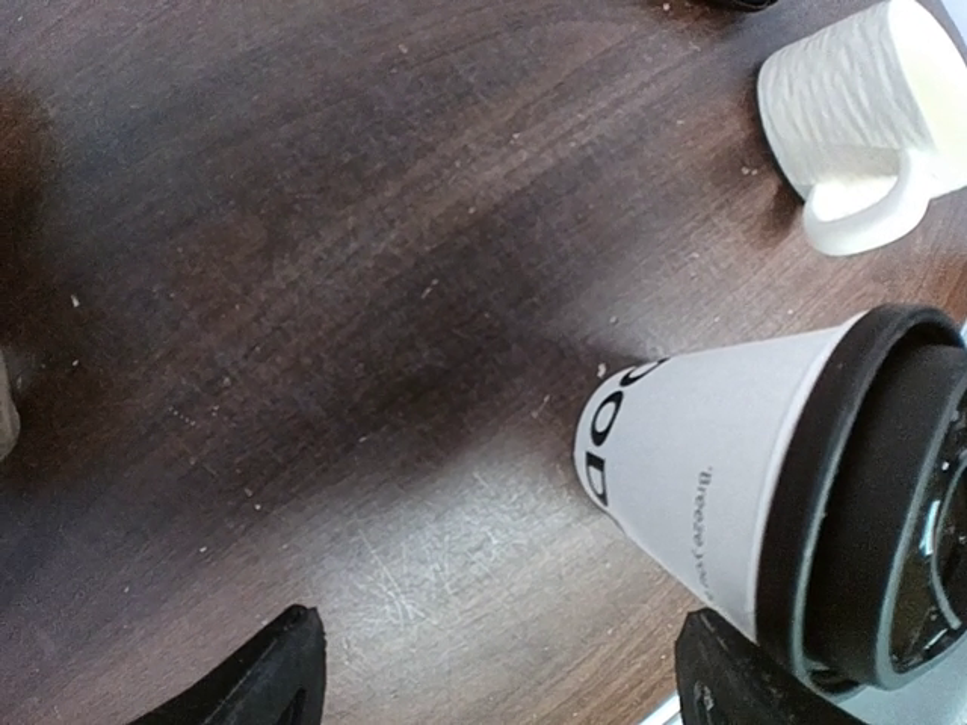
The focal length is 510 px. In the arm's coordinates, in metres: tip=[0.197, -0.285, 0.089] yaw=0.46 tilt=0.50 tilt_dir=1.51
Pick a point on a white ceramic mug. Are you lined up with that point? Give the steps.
White ceramic mug: at (861, 121)
Where the gripper would land: (441, 529)
Error right in the picture ≈ 0.158 m
Error up in the picture ≈ 0.159 m
Picture right, in the arm's axes = (cos(yaw), sin(yaw)) = (cos(0.46), sin(0.46)) = (0.896, 0.444)
Picture up, in the arm's axes = (-sin(yaw), cos(yaw)) = (-0.444, 0.896)
Move = error right × picture right + error up × picture up = 0.158 × (0.896, 0.444) + 0.159 × (-0.444, 0.896) = (0.071, 0.213) m
New position = tip + move = (0.197, -0.285) + (0.071, 0.213) = (0.268, -0.072) m
Distance to move = √(0.071² + 0.213²) = 0.225 m
Lined up (within 0.02 m)? 0.225 ≥ 0.02, so no
